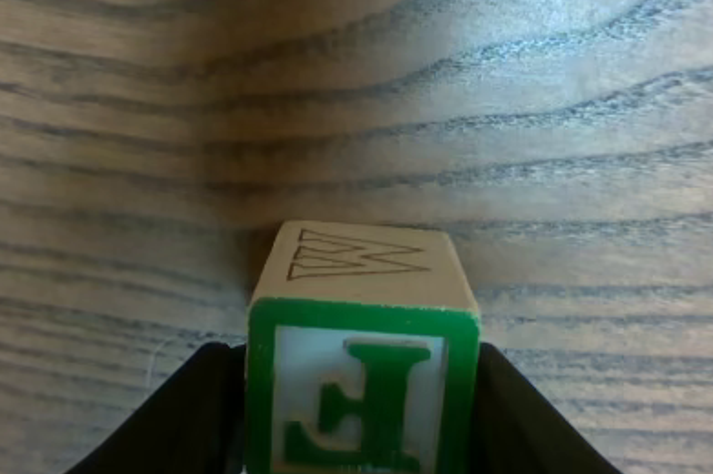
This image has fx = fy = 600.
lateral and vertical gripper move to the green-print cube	right: 0.2 in / up: 0.8 in
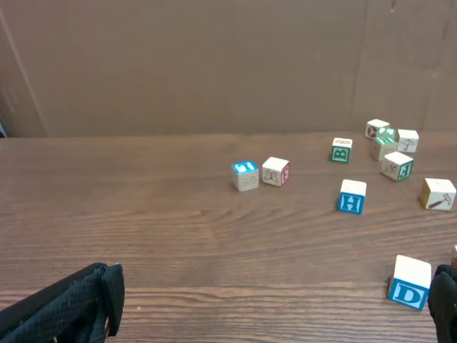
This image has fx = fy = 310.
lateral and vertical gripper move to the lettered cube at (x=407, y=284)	right: 4.8 in / down: 5.1 in
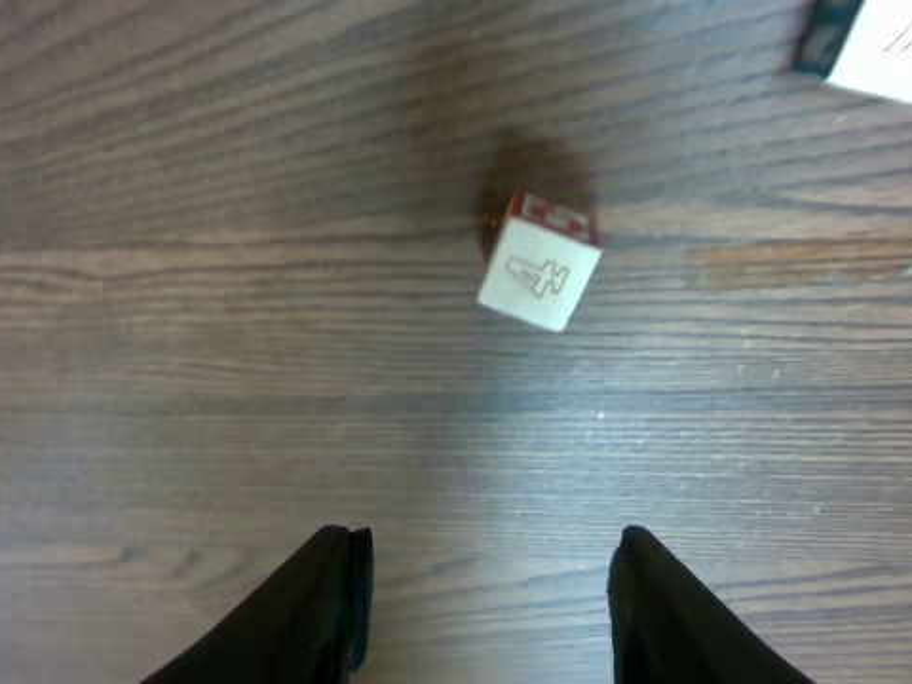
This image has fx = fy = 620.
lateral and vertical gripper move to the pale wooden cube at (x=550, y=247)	right: 0.9 in / up: 0.7 in
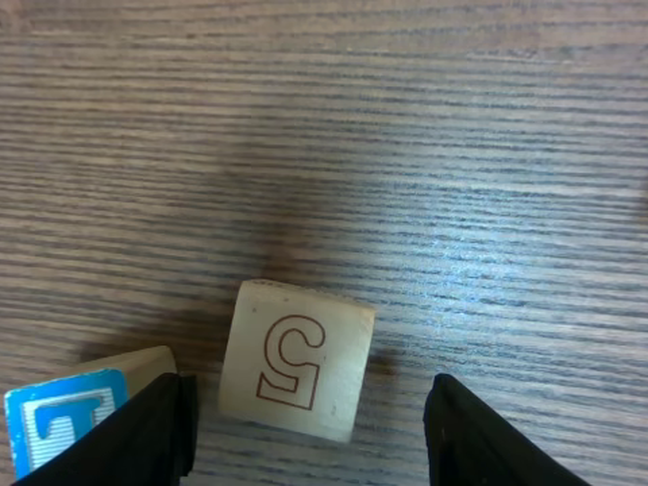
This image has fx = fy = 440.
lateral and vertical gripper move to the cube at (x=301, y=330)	right: 0.1 in / up: 0.6 in
